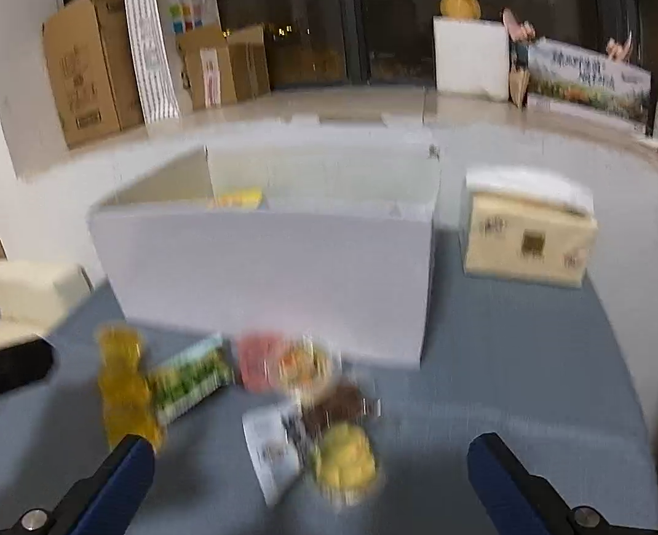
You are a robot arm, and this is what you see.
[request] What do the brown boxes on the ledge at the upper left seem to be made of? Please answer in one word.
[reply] Cardboard
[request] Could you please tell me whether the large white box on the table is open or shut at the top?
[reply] The large white box is open at the top.
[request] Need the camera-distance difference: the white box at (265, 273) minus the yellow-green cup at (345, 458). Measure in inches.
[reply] 3.0
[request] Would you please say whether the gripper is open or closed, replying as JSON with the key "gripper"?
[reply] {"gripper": "open"}
